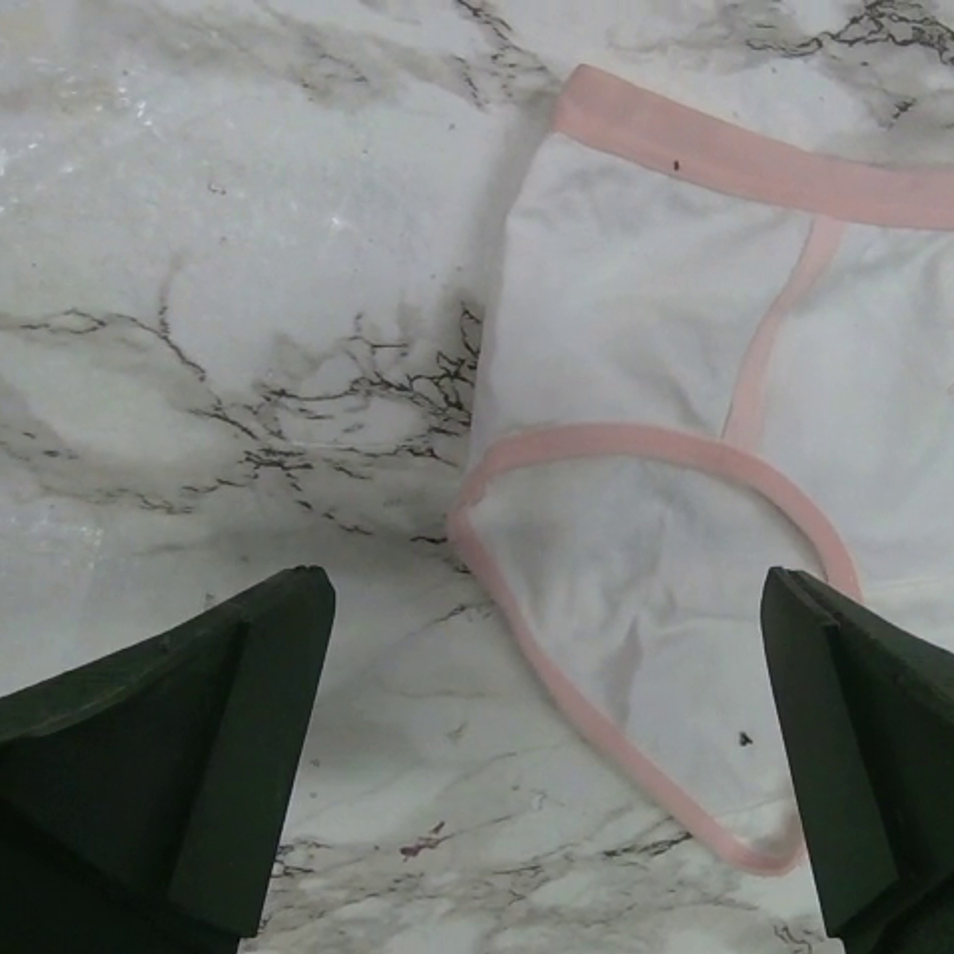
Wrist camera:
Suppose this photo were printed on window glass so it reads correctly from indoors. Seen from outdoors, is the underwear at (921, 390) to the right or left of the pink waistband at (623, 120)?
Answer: left
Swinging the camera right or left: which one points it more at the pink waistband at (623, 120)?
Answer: right
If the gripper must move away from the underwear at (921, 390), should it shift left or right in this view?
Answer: left
